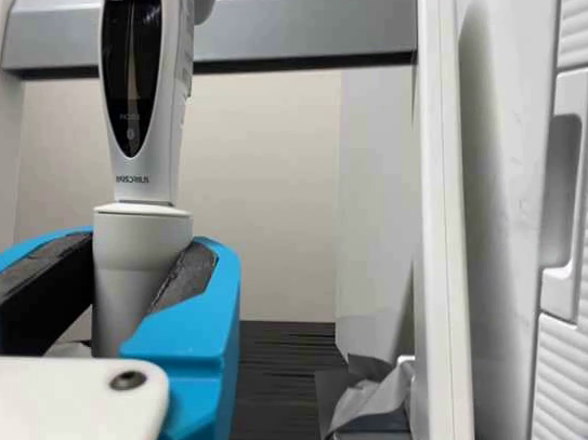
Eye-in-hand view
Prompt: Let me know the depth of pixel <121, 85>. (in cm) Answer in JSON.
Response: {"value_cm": 12}

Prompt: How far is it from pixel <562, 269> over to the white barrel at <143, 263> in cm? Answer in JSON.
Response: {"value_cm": 19}

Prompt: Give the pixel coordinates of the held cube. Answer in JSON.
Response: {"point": null}

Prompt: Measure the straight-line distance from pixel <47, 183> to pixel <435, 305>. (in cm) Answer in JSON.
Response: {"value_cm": 97}

